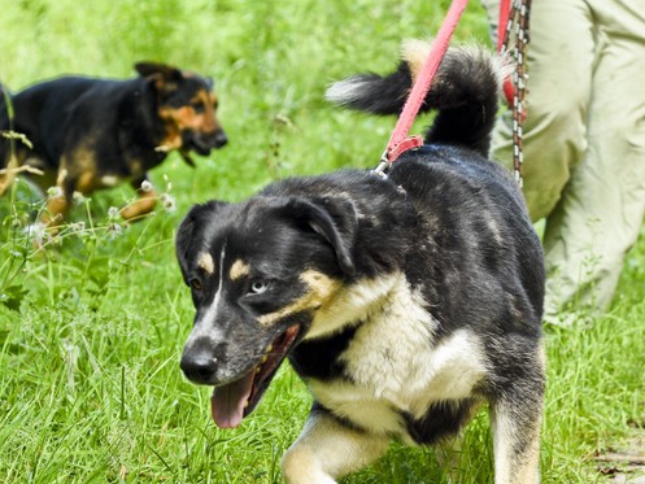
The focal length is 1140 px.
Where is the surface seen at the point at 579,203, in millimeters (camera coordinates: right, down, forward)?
(1075, -164, 4718)

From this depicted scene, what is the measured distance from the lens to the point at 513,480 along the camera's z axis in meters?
2.70

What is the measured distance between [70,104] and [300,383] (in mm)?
3524

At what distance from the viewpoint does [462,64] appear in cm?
349

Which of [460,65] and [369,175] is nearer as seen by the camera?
[369,175]

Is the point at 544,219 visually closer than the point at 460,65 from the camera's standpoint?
No

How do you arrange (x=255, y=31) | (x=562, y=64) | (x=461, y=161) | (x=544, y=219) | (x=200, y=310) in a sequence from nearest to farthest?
(x=200, y=310)
(x=461, y=161)
(x=562, y=64)
(x=544, y=219)
(x=255, y=31)

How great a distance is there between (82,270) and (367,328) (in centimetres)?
152

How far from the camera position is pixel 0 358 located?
323cm

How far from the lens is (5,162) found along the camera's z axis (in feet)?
21.6

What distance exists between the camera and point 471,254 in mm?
2768

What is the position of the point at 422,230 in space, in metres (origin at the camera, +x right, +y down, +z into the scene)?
(0.24, -0.03, 2.73)

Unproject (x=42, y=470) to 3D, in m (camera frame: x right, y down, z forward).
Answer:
(-0.66, 0.54, 2.68)

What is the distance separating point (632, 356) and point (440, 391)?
171cm

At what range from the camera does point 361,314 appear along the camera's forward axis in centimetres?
262

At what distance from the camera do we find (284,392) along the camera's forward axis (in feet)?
12.0

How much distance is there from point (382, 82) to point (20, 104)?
12.9ft

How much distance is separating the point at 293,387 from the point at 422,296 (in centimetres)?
120

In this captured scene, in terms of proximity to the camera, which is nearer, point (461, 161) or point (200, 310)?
point (200, 310)

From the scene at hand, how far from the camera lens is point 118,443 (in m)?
2.89

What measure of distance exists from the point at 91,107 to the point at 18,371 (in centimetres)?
358

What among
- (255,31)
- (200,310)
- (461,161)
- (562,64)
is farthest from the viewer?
(255,31)

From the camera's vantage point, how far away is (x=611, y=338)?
4.23 metres
